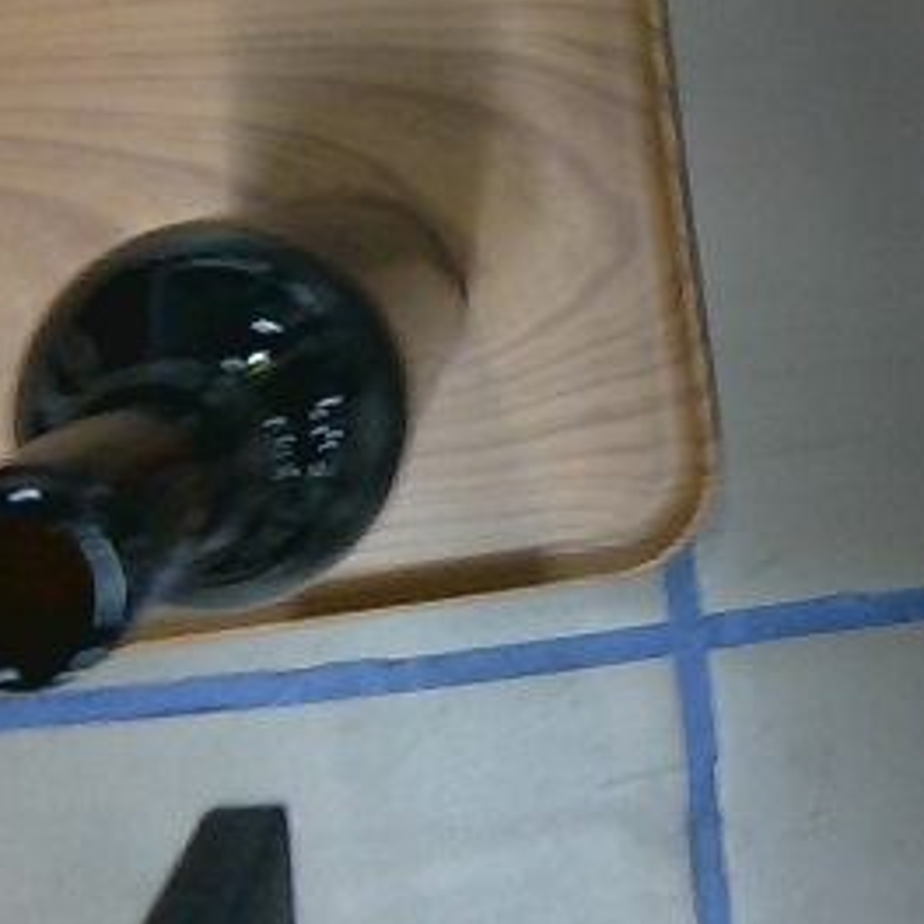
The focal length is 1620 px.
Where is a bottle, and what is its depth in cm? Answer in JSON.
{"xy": [215, 390], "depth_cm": 31.7}
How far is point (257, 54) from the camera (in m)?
0.456
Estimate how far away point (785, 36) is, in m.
0.462
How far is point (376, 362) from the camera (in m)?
0.346
